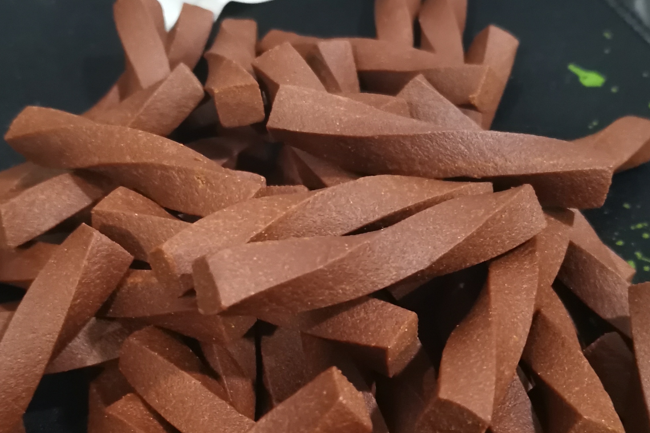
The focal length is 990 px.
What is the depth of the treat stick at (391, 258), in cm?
19.1
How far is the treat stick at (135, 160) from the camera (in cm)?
24.0
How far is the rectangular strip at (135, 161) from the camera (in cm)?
24.0
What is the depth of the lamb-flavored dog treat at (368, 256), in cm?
19.1
